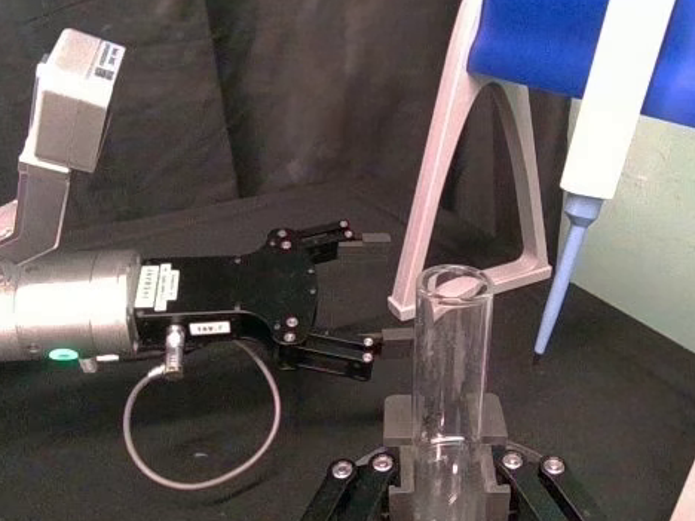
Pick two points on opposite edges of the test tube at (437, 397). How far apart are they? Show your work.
Physical span ≈ 1.6 cm
Opposite edges: (413, 396), (481, 399)
Span in pixels = √((481 - 413)² + (399 - 396)²) = 68 px
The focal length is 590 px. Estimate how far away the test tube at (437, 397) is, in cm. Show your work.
Distance from the camera = focal length · physical span / span in pixels = 590 · 1.6 / 68 = 13.9 cm
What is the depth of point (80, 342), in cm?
29.8
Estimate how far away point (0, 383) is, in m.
0.425
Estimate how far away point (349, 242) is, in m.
0.381
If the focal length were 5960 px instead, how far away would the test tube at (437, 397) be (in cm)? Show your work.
Distance from the camera = focal length · physical span / span in pixels = 5960 · 1.6 / 68 = 140.2 cm
